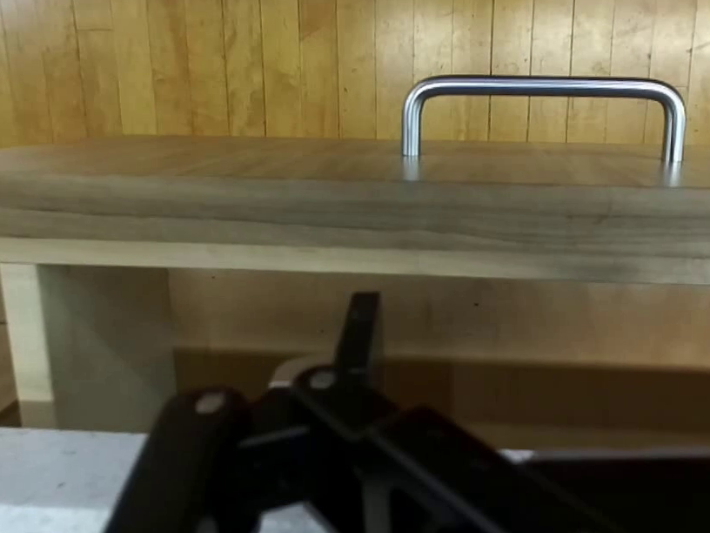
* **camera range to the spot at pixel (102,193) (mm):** 197
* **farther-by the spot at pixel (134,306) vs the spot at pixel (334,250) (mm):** 98
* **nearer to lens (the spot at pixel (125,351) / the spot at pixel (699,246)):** spot at pixel (699,246)
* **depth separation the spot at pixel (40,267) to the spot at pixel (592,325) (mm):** 57
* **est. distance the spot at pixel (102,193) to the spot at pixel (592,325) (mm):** 211
